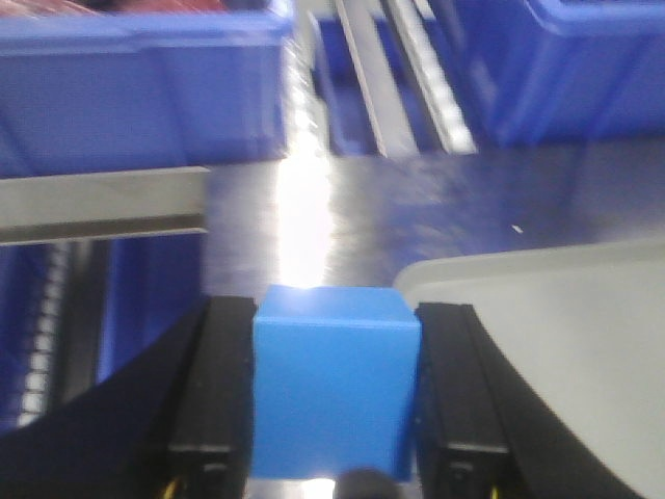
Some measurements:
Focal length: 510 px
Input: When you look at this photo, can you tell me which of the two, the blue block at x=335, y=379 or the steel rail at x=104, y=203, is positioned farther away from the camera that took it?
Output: The steel rail.
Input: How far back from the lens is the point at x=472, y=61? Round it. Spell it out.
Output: Nineteen inches.
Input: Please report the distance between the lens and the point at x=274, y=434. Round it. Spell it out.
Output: Four inches.
